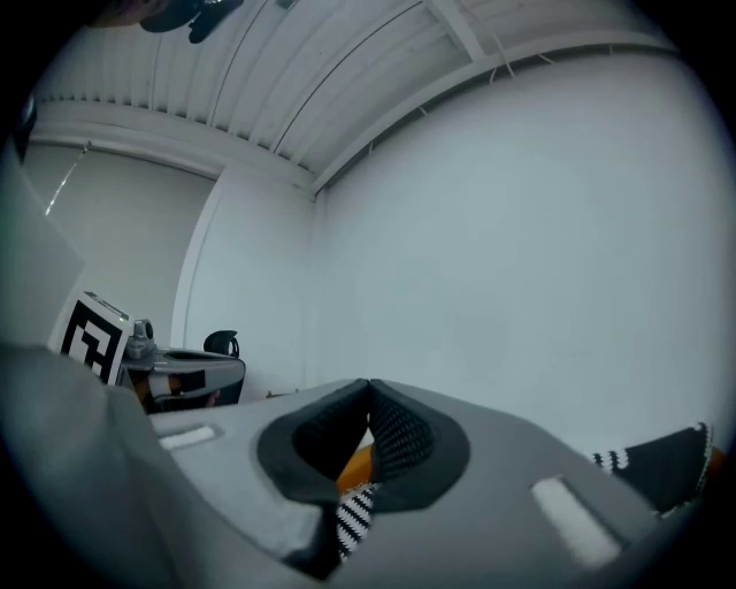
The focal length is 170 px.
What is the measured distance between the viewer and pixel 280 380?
123.3 cm

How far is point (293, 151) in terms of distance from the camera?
1.34 meters

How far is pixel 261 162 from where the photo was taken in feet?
4.44

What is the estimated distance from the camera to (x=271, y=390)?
3.981ft

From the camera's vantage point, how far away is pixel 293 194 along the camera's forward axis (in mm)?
1642

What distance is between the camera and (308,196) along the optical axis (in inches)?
68.04

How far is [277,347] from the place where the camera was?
131.4cm
